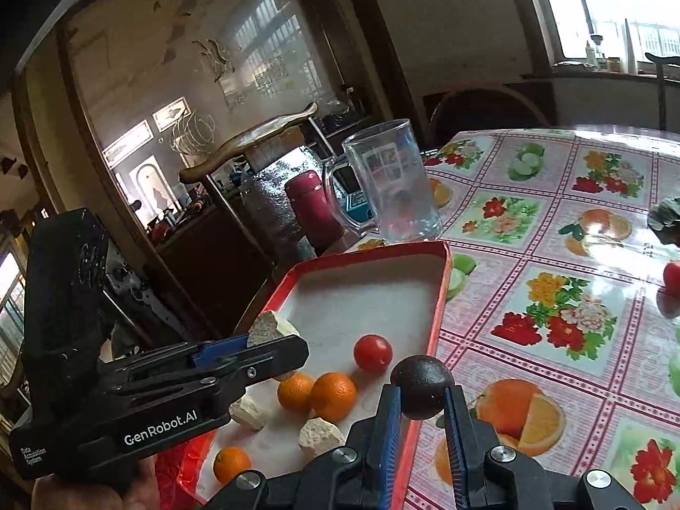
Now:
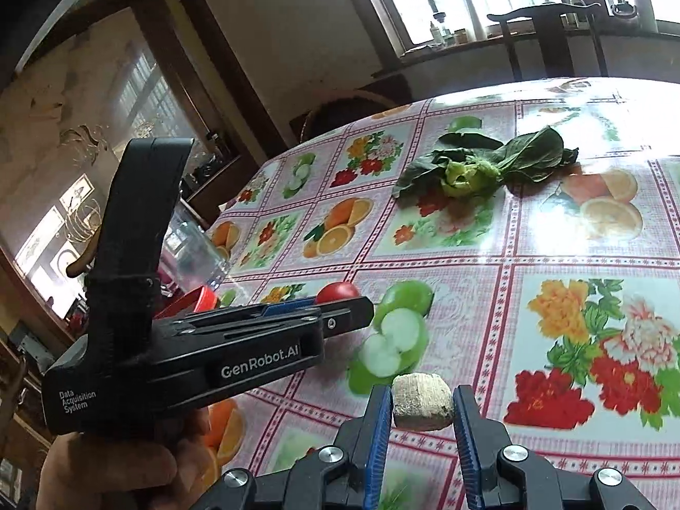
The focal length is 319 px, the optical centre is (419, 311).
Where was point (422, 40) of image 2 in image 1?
[575, 56]
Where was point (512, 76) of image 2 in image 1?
[658, 119]
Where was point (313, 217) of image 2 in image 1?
[561, 213]
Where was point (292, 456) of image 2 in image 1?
[632, 448]
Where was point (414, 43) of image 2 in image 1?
[566, 56]
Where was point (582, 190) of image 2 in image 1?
out of view
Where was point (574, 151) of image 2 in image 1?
out of view
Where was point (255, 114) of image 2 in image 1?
[393, 80]
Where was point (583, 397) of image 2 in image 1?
out of view
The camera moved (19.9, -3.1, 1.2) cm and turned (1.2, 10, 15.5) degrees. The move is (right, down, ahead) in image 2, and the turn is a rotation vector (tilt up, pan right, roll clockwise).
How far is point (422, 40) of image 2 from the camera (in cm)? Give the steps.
In image 1: (575, 56)
Lens distortion: too large to triangulate
Depth by eye ≈ 116.1 cm
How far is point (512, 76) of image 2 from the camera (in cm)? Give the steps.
In image 1: (658, 119)
Lens distortion: too large to triangulate
Depth by eye ≈ 104.1 cm
